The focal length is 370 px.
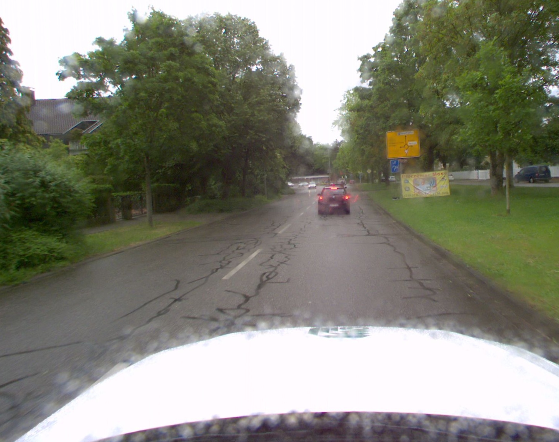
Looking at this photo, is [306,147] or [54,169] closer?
[54,169]

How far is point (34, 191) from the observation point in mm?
9130

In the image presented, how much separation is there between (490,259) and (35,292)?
9.12 m

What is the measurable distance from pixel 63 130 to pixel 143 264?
110ft

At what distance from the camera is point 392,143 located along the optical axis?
26.7 m

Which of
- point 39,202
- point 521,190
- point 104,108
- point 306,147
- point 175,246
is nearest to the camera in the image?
point 39,202

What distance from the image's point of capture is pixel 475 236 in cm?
846

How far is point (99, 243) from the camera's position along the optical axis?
12.1 metres

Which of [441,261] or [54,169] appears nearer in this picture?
[441,261]

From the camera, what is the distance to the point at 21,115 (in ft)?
68.5

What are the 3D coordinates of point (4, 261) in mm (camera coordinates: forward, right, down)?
(8342, -5318, 720)

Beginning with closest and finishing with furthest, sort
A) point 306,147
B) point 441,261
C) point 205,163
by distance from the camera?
point 441,261, point 205,163, point 306,147

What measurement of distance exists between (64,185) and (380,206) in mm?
17578

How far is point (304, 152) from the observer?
5412cm

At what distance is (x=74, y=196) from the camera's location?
33.0ft

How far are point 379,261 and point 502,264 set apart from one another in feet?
7.82

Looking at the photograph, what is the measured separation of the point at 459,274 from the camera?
617cm

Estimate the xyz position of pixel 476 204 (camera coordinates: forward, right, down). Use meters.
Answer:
(16.67, 9.51, -0.77)

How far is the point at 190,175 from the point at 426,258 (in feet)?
83.7

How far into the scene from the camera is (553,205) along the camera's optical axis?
13.2 m

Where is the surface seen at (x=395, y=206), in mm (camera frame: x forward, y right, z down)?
(20682, 6744, -823)

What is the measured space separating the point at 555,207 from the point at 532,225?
4.78m

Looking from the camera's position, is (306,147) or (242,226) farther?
(306,147)
